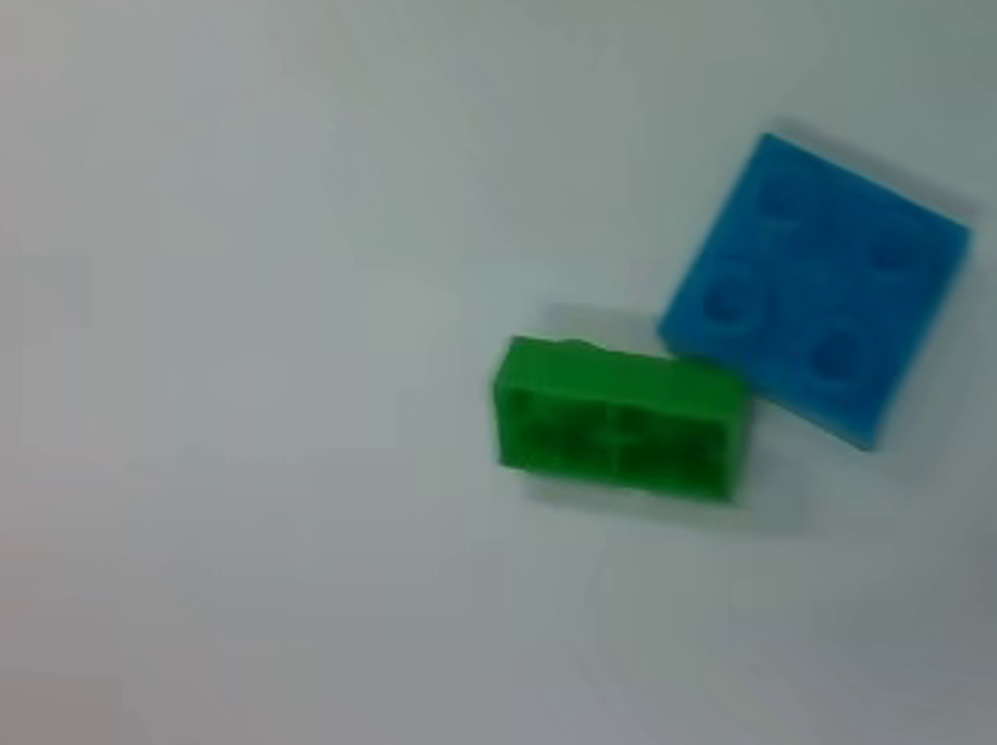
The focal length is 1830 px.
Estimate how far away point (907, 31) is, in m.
0.25
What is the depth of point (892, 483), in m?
0.24
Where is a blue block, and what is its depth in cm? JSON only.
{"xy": [819, 274], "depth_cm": 23.4}
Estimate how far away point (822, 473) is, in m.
0.24
